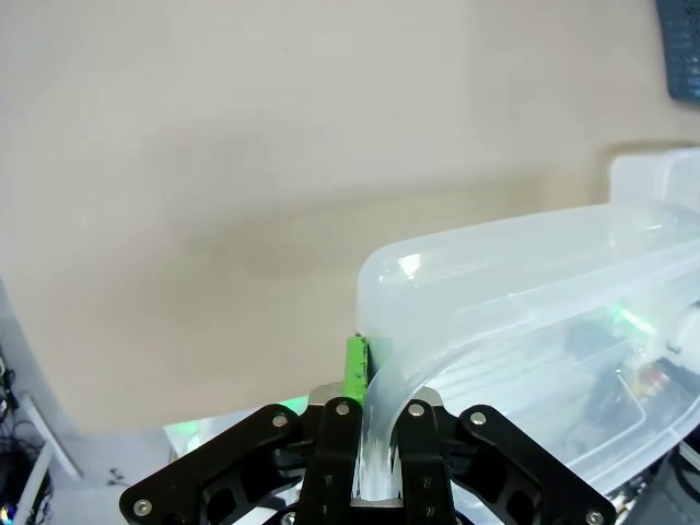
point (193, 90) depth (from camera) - 29.0 cm
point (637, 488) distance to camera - 85.7 cm
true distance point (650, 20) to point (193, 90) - 59.7 cm
